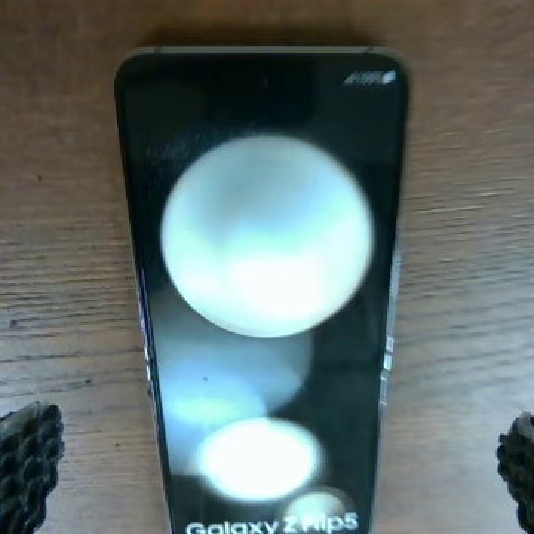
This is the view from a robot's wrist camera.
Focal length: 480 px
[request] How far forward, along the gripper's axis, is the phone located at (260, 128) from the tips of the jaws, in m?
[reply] 0.055 meters along the approach axis.
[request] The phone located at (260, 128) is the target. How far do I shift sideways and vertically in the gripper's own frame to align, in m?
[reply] You'd move 0.008 meters to the left and 0.050 meters up.
